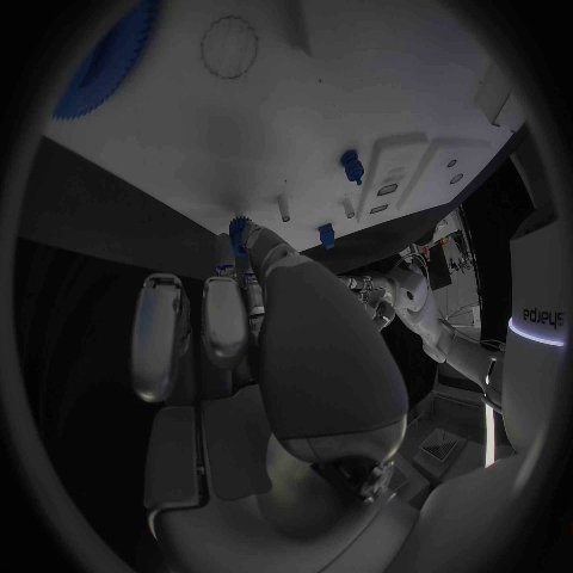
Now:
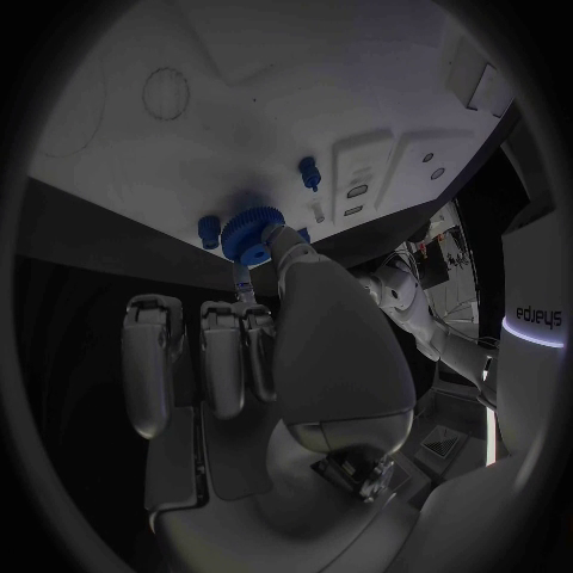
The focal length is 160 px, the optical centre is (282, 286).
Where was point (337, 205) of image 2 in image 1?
[366, 202]
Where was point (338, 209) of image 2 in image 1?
[366, 206]
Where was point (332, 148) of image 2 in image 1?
[374, 145]
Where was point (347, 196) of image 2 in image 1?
[378, 194]
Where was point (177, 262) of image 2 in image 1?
[194, 253]
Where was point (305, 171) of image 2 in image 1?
[347, 164]
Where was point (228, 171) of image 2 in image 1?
[273, 152]
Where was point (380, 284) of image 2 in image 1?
[394, 285]
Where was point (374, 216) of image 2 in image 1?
[394, 216]
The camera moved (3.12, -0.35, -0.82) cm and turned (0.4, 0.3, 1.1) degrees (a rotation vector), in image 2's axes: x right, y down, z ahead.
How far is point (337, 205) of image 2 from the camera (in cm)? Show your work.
In image 1: (366, 202)
Lens distortion: too large to triangulate
Depth ≈ 16.8 cm
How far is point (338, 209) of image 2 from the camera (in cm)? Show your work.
In image 1: (366, 206)
Lens distortion: too large to triangulate
Depth ≈ 17.6 cm
